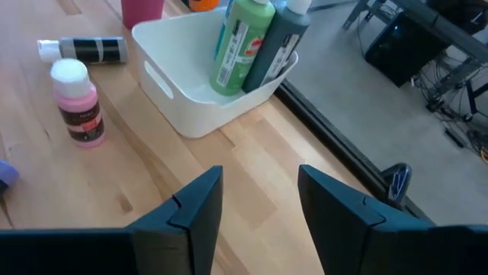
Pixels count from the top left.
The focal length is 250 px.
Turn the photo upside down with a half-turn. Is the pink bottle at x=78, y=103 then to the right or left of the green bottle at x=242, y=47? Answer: Right
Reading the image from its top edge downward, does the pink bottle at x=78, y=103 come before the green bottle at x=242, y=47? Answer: No
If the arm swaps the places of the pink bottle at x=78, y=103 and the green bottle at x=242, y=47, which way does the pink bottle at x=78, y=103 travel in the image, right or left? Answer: Right
